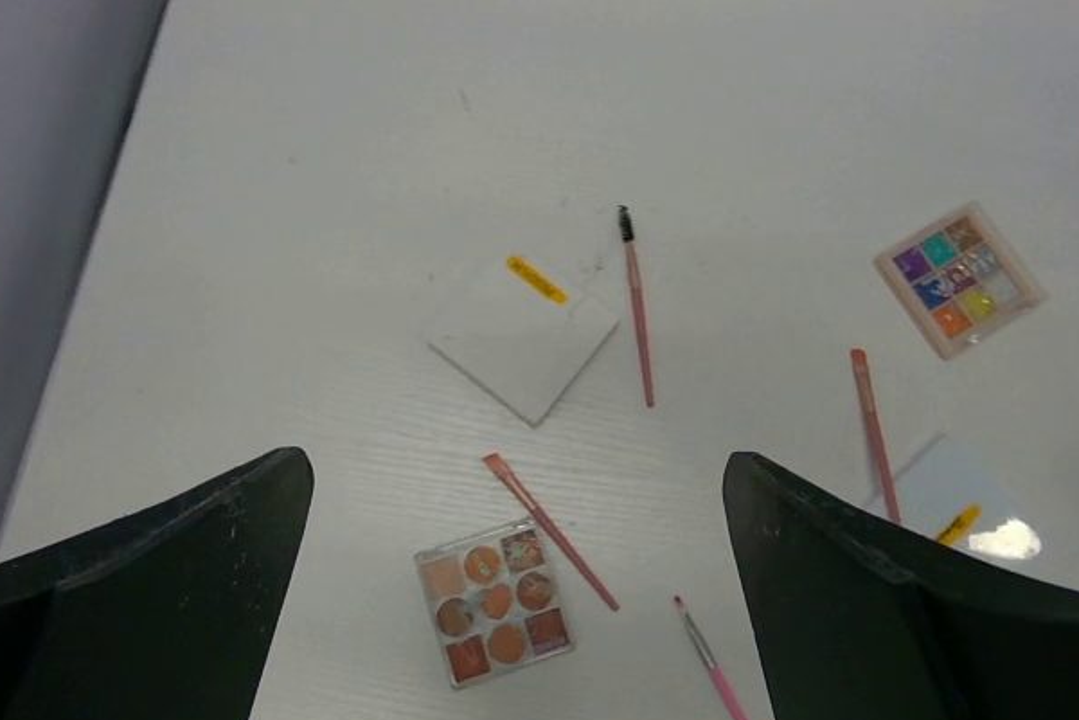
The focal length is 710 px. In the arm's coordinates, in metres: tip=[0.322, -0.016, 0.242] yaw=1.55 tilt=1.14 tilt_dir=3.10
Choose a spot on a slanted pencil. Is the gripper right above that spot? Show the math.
Slanted pencil: pixel (551, 530)
Going straight down, the gripper lands at: (511, 525)
Gap right in the picture ≈ 0.020 m
Gap up in the picture ≈ -0.002 m
Picture right, in the arm's axes = (cos(yaw), sin(yaw)) = (cos(1.55), sin(1.55)) = (0.021, 1.000)
Picture up, in the arm's axes = (-sin(yaw), cos(yaw)) = (-1.000, 0.021)
Move = gap right * picture right + gap up * picture up = 0.020 * (0.021, 1.000) + (-0.002) * (-1.000, 0.021) = (0.002, 0.020) m
Goal = tip + move = (0.322, -0.016) + (0.002, 0.020) = (0.324, 0.004) m
Length of the move = sqrt(0.002^2 + 0.020^2) = 0.02010 m
Lined up (within 0.02 m)? 0.02010 >= 0.02, so no
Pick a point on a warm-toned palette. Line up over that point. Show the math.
Warm-toned palette: pixel (497, 584)
Going straight down, the gripper lands at: (511, 525)
Gap right in the picture ≈ -0.007 m
Gap up in the picture ≈ -0.029 m
Picture right, in the arm's axes = (cos(yaw), sin(yaw)) = (cos(1.55), sin(1.55)) = (0.021, 1.000)
Picture up, in the arm's axes = (-sin(yaw), cos(yaw)) = (-1.000, 0.021)
Move = gap right * picture right + gap up * picture up = -0.007 * (0.021, 1.000) + (-0.029) * (-1.000, 0.021) = (0.029, -0.008) m
Goal = tip + move = (0.322, -0.016) + (0.029, -0.008) = (0.351, -0.024) m
Length of the move = sqrt(0.029^2 + (-0.008)^2) = 0.030 m
Lined up already (within 0.02 m)? 0.030 >= 0.02, so no
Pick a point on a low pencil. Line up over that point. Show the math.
Low pencil: pixel (731, 697)
Going straight down, the gripper lands at: (511, 525)
Gap right in the picture ≈ 0.111 m
Gap up in the picture ≈ -0.085 m
Picture right, in the arm's axes = (cos(yaw), sin(yaw)) = (cos(1.55), sin(1.55)) = (0.021, 1.000)
Picture up, in the arm's axes = (-sin(yaw), cos(yaw)) = (-1.000, 0.021)
Move = gap right * picture right + gap up * picture up = 0.111 * (0.021, 1.000) + (-0.085) * (-1.000, 0.021) = (0.087, 0.109) m
Goal = tip + move = (0.322, -0.016) + (0.087, 0.109) = (0.409, 0.093) m
Length of the move = sqrt(0.087^2 + 0.109^2) = 0.139 m
Lined up already (within 0.02 m)? 0.139 >= 0.02, so no
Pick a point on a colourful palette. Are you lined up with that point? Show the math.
Colourful palette: pixel (955, 279)
Going straight down, the gripper lands at: (511, 525)
Gap right in the picture ≈ 0.253 m
Gap up in the picture ≈ 0.139 m
Picture right, in the arm's axes = (cos(yaw), sin(yaw)) = (cos(1.55), sin(1.55)) = (0.021, 1.000)
Picture up, in the arm's axes = (-sin(yaw), cos(yaw)) = (-1.000, 0.021)
Move = gap right * picture right + gap up * picture up = 0.253 * (0.021, 1.000) + 0.139 * (-1.000, 0.021) = (-0.134, 0.256) m
Goal = tip + move = (0.322, -0.016) + (-0.134, 0.256) = (0.188, 0.240) m
Length of the move = sqrt((-0.134)^2 + 0.256^2) = 0.289 m
Lined up (within 0.02 m)? 0.289 >= 0.02, so no
